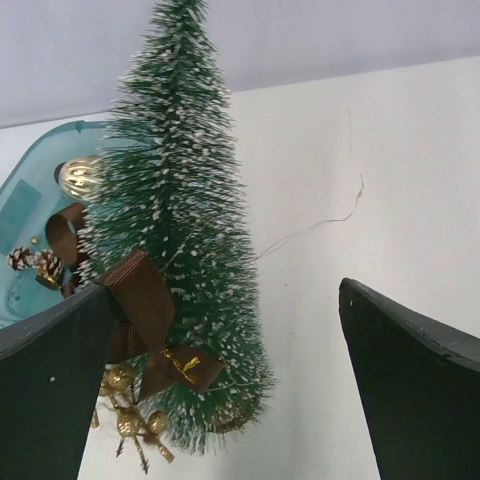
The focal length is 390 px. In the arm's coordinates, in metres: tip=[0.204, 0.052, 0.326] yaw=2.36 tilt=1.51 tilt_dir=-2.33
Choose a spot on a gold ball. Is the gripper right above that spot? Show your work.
Gold ball: at (155, 425)
Spot straight below the gripper: (314, 431)
Gap right in the picture ~ -0.069 m
Gap up in the picture ~ -0.031 m
Picture right, in the arm's axes = (cos(yaw), sin(yaw)) = (cos(2.36), sin(2.36)) = (-0.710, 0.704)
Picture up, in the arm's axes = (-sin(yaw), cos(yaw)) = (-0.704, -0.710)
Move = gap right * picture right + gap up * picture up = -0.069 * (-0.710, 0.704) + (-0.031) * (-0.704, -0.710) = (0.071, -0.027) m
Target = tip + move = (0.204, 0.052) + (0.071, -0.027) = (0.275, 0.025) m
Length of the move = sqrt(0.071**2 + (-0.027)**2) = 0.076 m
Lined up (within 0.02 m)? 0.076 >= 0.02, so no
